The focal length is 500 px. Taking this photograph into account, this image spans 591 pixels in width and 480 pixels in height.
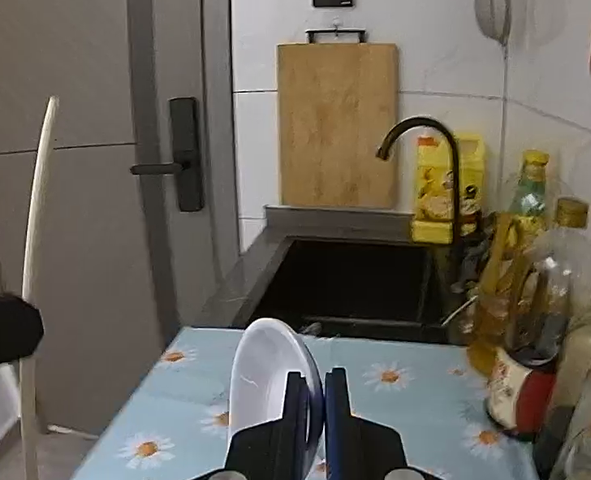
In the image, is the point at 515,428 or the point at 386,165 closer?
the point at 515,428

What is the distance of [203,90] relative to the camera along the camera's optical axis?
1.12 metres

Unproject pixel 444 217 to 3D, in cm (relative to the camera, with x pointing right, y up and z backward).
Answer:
(31.1, 4.9, -101.2)

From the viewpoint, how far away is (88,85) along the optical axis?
1175 mm

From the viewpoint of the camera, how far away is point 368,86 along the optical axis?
1.02 m

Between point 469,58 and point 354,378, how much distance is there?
0.73m

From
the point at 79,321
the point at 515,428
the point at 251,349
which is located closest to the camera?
the point at 251,349

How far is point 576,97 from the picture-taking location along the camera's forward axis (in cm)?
55.5

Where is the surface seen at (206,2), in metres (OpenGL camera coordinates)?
(-0.205, 0.544, -1.040)

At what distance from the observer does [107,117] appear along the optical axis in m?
1.20

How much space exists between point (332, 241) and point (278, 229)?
0.14 m

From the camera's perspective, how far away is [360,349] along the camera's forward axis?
67.1cm

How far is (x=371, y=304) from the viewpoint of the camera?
109.7 centimetres

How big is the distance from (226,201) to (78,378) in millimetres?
867

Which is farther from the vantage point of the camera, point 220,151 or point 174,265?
point 174,265

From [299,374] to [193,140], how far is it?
1.11 m

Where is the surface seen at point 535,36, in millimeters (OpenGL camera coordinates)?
(402, 351, -726)

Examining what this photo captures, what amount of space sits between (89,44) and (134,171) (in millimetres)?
362

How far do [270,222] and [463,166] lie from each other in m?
0.45

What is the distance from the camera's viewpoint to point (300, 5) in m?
1.00

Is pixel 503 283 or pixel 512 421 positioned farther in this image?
pixel 503 283

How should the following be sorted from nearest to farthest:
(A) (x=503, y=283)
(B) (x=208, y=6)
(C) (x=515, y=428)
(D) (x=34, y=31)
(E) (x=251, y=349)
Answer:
(E) (x=251, y=349)
(C) (x=515, y=428)
(A) (x=503, y=283)
(B) (x=208, y=6)
(D) (x=34, y=31)

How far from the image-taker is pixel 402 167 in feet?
3.52
